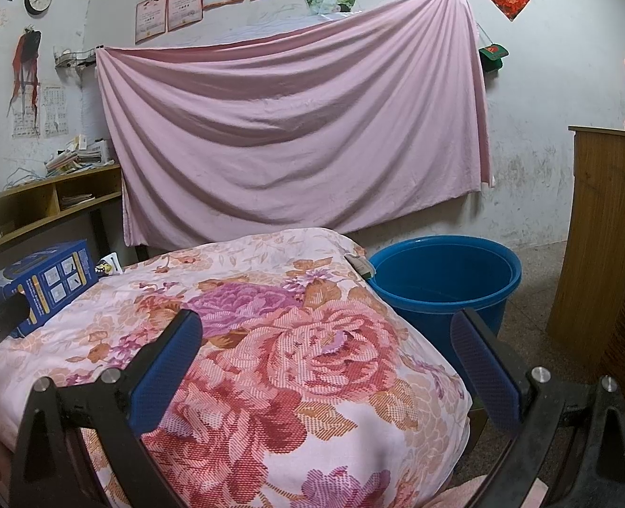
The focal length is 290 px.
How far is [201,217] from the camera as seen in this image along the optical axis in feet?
3.963

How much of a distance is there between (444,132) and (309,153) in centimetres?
60.2

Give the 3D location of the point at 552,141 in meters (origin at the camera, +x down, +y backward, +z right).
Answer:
(-0.604, -1.120, 1.351)

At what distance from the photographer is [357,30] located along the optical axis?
0.968m

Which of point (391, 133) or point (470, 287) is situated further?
point (391, 133)

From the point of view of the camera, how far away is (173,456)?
0.116 meters

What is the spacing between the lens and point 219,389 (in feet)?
0.548

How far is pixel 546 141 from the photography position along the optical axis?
1.125m

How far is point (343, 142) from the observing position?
3.789 feet

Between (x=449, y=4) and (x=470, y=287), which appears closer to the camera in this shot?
(x=470, y=287)

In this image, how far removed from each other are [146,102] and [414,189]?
51.00 inches

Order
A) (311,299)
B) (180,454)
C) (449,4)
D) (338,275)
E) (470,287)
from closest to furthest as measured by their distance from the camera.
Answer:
(180,454) < (311,299) < (338,275) < (470,287) < (449,4)

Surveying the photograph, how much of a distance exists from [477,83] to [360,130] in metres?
0.617

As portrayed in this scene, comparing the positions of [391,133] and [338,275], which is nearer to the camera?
[338,275]

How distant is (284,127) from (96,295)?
1.014m

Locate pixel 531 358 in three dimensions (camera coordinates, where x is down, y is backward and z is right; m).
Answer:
(0.352, -0.689, 0.690)

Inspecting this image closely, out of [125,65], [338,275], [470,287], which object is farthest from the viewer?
[125,65]

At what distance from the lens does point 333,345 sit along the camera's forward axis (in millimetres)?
209

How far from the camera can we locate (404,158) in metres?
1.148

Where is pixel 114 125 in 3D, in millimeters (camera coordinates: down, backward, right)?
(-581, -1032, -947)

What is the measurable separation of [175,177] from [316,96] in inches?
27.86

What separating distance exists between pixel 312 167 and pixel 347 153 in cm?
15.9

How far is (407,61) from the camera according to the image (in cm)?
101.9
